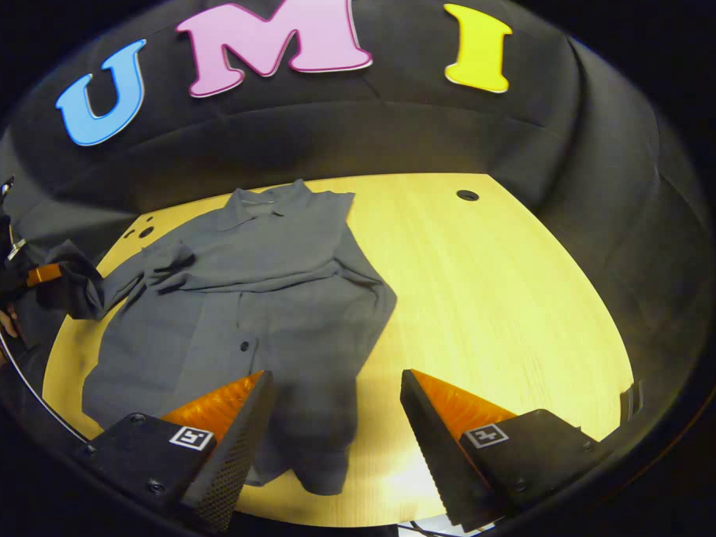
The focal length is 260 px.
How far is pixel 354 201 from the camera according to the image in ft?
1.711

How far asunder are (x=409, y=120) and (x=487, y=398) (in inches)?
22.97

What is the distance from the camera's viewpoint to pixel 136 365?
0.238 metres

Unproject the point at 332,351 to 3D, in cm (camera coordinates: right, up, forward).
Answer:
(-2.6, -10.1, 25.7)

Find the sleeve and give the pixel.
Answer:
(74,287)

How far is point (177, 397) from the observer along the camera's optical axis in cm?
21.4

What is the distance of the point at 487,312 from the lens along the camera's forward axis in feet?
0.990

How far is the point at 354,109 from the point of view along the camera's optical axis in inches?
16.83

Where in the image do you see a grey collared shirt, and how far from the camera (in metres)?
(253,294), 0.338 metres

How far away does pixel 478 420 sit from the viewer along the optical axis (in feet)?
0.263

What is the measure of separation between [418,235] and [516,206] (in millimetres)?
290

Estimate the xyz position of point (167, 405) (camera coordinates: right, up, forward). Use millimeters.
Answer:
(-232, -198, 201)

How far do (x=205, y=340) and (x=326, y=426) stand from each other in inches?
8.05

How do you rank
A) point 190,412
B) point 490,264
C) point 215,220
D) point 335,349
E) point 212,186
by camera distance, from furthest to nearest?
point 212,186 > point 215,220 > point 490,264 > point 335,349 > point 190,412

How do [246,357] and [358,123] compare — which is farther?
[358,123]

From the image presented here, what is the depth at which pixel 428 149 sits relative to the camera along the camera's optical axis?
1.767ft

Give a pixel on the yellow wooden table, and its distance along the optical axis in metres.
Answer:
(497, 294), 0.322 metres

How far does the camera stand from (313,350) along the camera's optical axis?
0.860ft

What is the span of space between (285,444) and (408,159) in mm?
663

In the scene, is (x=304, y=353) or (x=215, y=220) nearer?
(x=304, y=353)
